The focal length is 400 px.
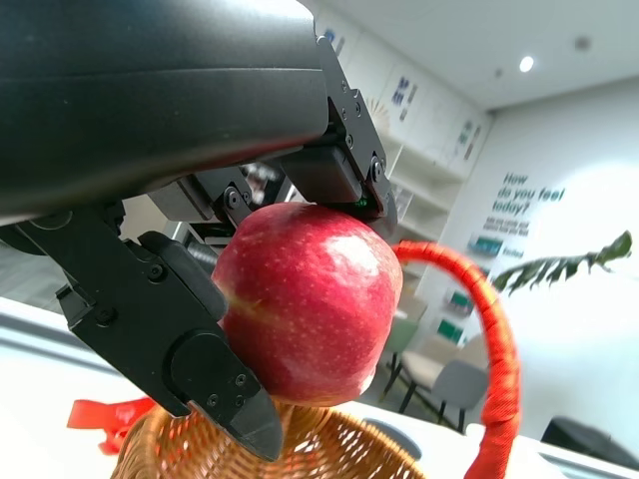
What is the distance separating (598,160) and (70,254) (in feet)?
11.167

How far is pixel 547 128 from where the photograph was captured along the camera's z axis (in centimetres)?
326.2

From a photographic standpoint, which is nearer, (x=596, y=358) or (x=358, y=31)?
(x=596, y=358)

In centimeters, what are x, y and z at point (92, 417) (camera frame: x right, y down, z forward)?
(-17.9, 13.7, 30.2)

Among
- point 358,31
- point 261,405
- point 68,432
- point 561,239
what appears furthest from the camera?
point 358,31

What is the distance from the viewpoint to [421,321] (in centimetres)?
384.7

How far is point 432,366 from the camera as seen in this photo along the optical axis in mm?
2844

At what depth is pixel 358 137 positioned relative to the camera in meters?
0.131

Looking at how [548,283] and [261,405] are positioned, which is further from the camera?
[548,283]

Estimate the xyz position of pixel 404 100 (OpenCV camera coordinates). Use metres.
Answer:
(0.745, -1.302, 3.680)

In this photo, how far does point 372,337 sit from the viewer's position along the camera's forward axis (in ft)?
0.402

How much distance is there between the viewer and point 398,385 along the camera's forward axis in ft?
10.432

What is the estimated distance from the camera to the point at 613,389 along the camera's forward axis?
2207 millimetres

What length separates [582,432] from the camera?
1986 mm

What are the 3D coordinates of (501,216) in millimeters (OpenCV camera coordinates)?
(1522, -205, 3396)

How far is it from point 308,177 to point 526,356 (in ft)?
10.026

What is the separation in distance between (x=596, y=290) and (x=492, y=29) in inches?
76.07

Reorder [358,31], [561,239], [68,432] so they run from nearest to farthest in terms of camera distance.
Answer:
[68,432] → [561,239] → [358,31]

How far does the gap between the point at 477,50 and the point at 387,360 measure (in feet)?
8.564

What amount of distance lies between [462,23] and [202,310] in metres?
3.379

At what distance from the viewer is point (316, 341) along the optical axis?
11.6cm

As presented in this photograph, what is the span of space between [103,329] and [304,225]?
6.9cm

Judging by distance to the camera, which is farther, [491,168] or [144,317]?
[491,168]
